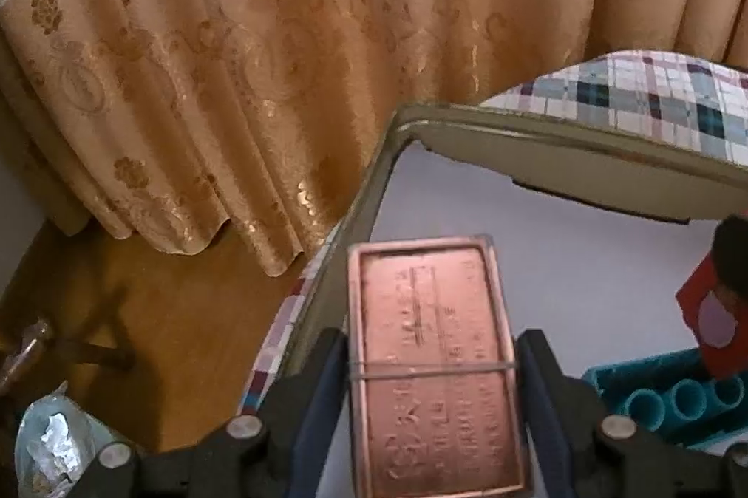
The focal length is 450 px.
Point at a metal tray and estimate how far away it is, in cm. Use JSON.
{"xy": [599, 155], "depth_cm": 18.4}
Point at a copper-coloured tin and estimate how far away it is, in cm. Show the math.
Pixel: (437, 373)
Edges: (350, 381), (515, 368)
Apparent size = sqrt((515 - 350)^2 + (381 - 368)^2) = 166 px
Real size ≈ 4.1 cm
Depth = focal length * real size / apparent size = 450 * 4.1 / 166 = 11.1 cm
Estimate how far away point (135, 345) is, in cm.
79.3
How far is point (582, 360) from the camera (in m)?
0.159
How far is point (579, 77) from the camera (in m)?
0.272
